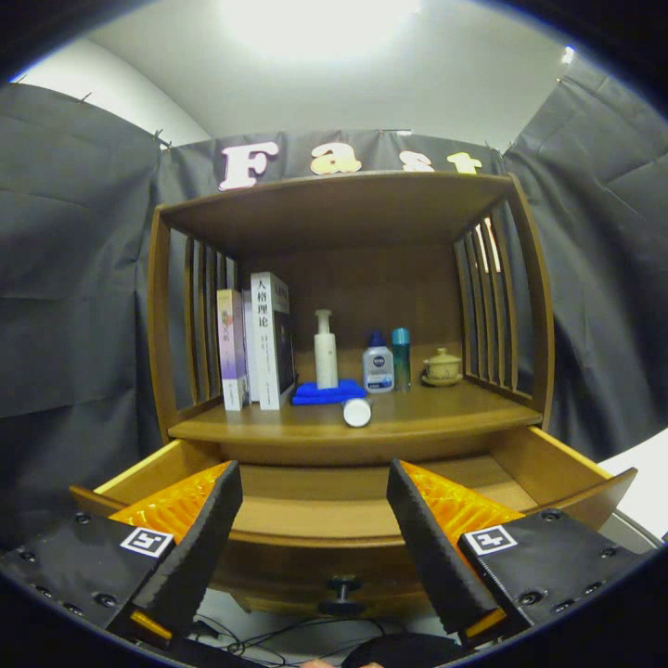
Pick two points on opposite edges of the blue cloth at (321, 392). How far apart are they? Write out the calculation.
Real size ≈ 12.6 cm
Endpoints: (292, 396), (362, 388)
Size in pixels = √((362 - 292)² + (396 - 388)²) = 70 px
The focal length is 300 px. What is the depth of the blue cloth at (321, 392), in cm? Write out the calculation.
Distance = focal length · real size / size in pixels = 300 · 12.6 / 70 = 54.0 cm
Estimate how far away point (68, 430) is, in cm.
61.2
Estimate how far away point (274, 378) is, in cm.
50.7
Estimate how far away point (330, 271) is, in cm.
69.5
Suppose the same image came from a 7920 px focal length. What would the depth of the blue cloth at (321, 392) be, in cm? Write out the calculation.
Distance = focal length · real size / size in pixels = 7920 · 12.6 / 70 = 1425.6 cm
